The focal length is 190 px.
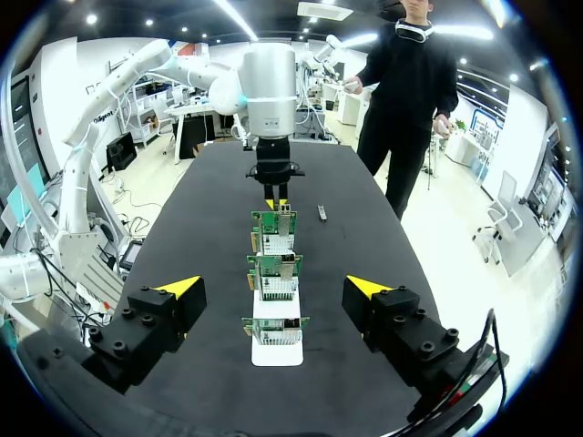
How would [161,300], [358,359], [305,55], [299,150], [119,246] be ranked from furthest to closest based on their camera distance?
[305,55], [119,246], [299,150], [358,359], [161,300]

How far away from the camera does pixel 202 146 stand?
219.1 cm

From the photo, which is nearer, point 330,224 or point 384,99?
point 330,224

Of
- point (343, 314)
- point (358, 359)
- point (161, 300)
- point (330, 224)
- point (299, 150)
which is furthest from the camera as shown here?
point (299, 150)

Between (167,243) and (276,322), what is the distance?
346mm

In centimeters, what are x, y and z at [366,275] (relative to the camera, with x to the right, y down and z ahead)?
(17.2, 12.7, 34.8)

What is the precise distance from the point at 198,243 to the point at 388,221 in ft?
1.58

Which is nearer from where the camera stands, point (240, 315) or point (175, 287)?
point (175, 287)

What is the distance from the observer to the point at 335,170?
64.2 cm

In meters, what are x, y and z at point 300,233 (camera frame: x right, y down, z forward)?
(0.043, 0.047, 0.435)

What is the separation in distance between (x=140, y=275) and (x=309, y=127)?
101.13 inches

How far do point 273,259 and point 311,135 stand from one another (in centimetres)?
260.9

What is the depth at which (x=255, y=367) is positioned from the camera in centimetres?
22.4

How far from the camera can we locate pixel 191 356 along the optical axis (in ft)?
0.74

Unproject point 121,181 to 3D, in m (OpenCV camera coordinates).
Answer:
(-2.165, -0.423, 1.926)

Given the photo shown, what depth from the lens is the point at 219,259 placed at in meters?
0.38

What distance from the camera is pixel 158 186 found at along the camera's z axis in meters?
1.96

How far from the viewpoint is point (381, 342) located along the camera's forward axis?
0.06 m

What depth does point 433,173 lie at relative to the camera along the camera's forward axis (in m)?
2.29

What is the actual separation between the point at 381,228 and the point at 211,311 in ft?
1.41

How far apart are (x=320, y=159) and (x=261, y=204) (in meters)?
0.33

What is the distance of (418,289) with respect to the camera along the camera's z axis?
30.9 cm

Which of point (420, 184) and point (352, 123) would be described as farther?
point (352, 123)
